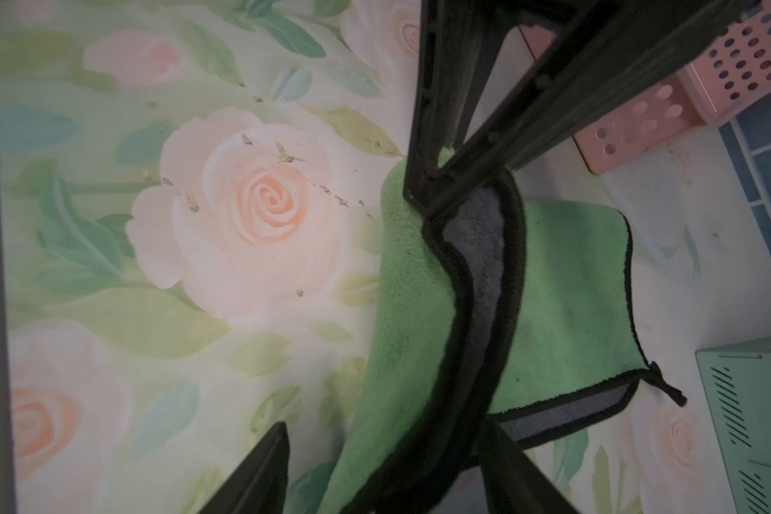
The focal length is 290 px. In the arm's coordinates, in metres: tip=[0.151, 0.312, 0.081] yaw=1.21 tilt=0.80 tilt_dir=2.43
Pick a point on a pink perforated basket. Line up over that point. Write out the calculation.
Pink perforated basket: at (682, 100)
Spot straight below the gripper: (335, 399)
Error right in the picture ≈ 0.224 m
Error up in the picture ≈ 0.186 m
Picture right, in the arm's axes = (cos(yaw), sin(yaw)) = (cos(1.21), sin(1.21)) = (0.353, 0.936)
Picture up, in the arm's axes = (-sin(yaw), cos(yaw)) = (-0.936, 0.353)
Move = error right × picture right + error up × picture up = 0.224 × (0.353, 0.936) + 0.186 × (-0.936, 0.353) = (-0.095, 0.275) m
Goal = tip + move = (0.151, 0.312) + (-0.095, 0.275) = (0.056, 0.587) m
Length of the move = √((-0.095)² + 0.275²) = 0.291 m
Lined up before the move (within 0.02 m)? 0.291 ≥ 0.02, so no
